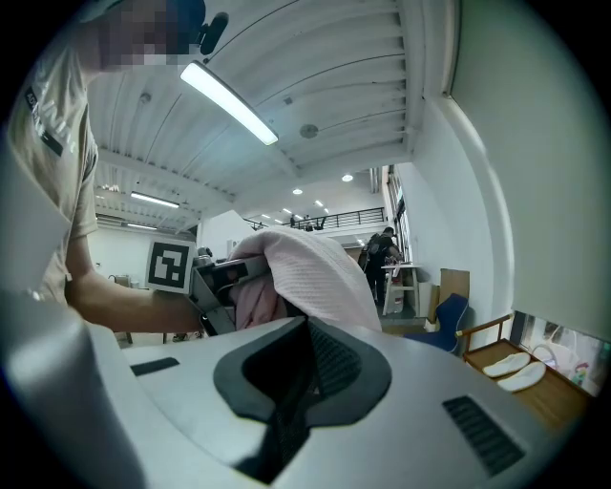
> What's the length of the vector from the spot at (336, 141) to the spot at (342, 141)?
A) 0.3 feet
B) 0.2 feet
A
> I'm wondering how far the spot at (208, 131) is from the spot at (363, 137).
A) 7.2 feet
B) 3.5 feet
A
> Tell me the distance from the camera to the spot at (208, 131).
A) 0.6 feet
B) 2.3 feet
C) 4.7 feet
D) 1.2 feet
C
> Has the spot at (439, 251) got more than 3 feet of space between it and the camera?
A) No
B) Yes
B
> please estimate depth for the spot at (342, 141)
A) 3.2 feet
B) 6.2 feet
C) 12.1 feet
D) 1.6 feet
B
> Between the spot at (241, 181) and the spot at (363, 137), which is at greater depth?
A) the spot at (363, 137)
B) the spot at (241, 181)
B
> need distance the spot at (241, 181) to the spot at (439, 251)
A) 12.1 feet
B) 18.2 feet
A
